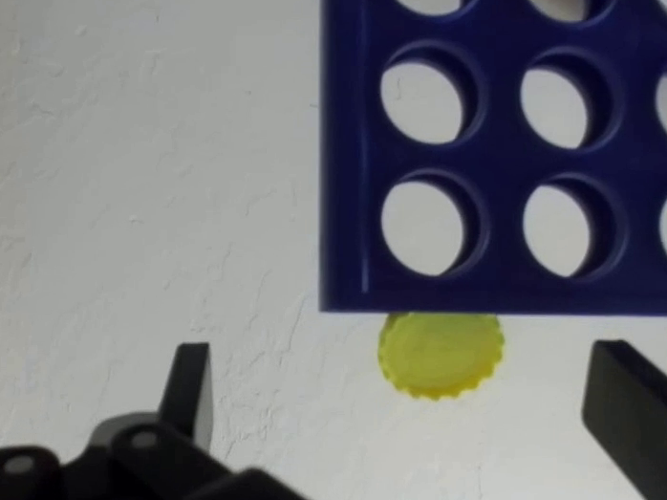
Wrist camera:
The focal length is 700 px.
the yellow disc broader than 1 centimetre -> yes
